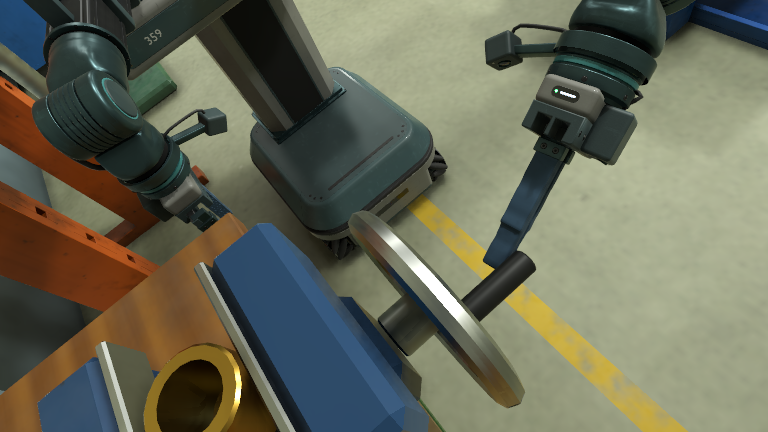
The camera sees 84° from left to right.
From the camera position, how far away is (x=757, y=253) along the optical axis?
1.065 metres

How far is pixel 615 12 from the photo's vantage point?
0.280m

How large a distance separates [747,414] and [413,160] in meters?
0.973

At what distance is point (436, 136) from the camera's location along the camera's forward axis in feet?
5.034

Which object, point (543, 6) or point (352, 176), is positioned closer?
point (352, 176)

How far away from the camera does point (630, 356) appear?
1.035 m

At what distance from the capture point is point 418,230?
4.491ft

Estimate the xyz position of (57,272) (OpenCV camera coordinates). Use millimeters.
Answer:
(-719, 124, 940)

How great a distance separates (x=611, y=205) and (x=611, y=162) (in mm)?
1046

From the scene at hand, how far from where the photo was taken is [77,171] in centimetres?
141.9

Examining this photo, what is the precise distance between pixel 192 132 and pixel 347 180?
0.752m

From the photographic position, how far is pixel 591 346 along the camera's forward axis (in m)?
1.068

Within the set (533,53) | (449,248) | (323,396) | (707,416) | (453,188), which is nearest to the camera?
(323,396)

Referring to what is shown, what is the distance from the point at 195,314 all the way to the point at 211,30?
878 millimetres

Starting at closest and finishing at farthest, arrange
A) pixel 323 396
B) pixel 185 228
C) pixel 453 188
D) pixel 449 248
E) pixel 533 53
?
pixel 323 396 < pixel 533 53 < pixel 449 248 < pixel 453 188 < pixel 185 228

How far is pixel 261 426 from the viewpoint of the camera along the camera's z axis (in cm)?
19.3

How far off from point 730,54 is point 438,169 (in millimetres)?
997

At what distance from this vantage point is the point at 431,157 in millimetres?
1303

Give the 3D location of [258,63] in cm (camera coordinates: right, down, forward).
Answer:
(-34.3, -41.7, 116.6)

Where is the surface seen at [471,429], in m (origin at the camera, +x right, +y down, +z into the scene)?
(0.216, 0.528, 1.055)

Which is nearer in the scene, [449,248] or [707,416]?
[707,416]

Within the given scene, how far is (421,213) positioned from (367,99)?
15.88 inches

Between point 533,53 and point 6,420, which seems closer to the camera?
point 533,53
